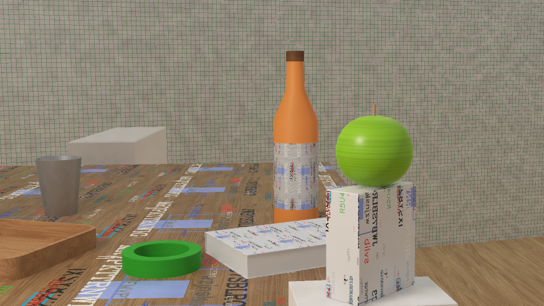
- the bottle at pixel x=295, y=149 vs the book at pixel x=270, y=247 depth delta: 19.6 centimetres
- 3D dist the bottle at pixel x=295, y=149 to the surface at x=298, y=183: 5.7 centimetres
- distance the box at pixel x=369, y=241 to the book at pixel x=270, y=247: 31.5 centimetres
